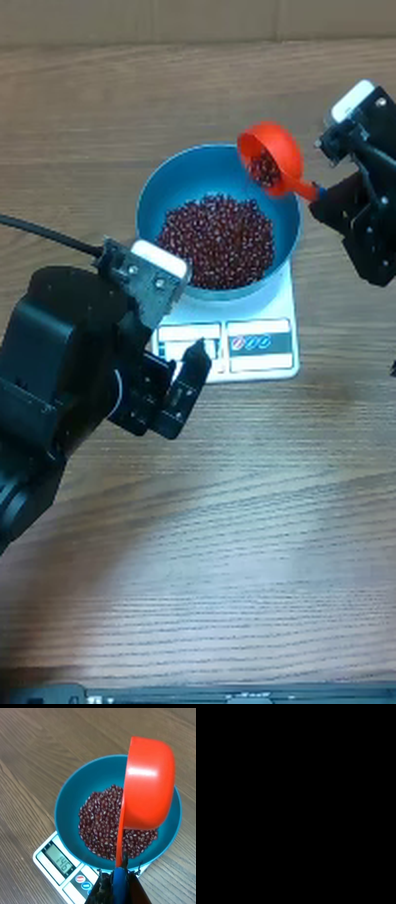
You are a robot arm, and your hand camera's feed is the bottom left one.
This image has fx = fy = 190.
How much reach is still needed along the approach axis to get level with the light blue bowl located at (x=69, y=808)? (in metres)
Around 0.190 m

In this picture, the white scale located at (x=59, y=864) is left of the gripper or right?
Left

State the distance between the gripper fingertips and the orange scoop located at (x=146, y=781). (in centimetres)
Around 5.8 cm

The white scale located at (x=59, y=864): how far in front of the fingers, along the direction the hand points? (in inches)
Around 7.0 in

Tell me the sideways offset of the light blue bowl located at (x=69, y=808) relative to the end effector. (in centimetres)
Left 8.2 cm

